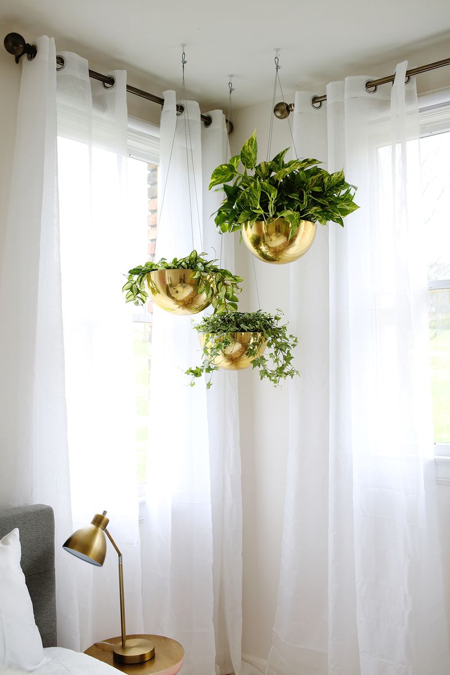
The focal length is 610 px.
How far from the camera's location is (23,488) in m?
2.14

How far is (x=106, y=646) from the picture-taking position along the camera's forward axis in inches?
86.8

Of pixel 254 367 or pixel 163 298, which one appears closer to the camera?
pixel 163 298

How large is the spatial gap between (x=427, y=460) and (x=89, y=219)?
1.65 m

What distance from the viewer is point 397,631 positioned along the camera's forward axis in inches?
93.9

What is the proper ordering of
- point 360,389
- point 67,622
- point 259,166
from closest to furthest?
point 259,166 → point 67,622 → point 360,389

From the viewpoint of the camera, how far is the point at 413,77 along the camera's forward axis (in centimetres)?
247

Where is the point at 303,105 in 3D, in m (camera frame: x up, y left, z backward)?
(1.06, -0.36, -2.78)

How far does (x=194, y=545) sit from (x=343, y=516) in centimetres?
68

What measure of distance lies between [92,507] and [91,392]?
0.45m

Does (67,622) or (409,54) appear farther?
(409,54)

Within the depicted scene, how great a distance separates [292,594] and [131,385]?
3.92 ft

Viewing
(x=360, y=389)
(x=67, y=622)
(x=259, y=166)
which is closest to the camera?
(x=259, y=166)

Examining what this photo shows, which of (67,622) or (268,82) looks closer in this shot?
(67,622)

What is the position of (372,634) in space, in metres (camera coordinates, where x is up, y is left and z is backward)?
(-1.19, -0.59, -2.43)

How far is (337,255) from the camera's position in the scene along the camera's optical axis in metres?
2.64

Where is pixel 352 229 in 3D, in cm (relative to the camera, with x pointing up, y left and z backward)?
(46, -54, -258)

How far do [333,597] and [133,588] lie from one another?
2.74ft

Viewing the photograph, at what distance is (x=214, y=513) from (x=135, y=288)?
1.39 m

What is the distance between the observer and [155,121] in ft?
9.44

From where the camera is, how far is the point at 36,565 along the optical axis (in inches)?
79.6

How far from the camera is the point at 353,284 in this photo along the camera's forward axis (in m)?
2.58

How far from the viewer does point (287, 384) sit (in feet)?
9.68
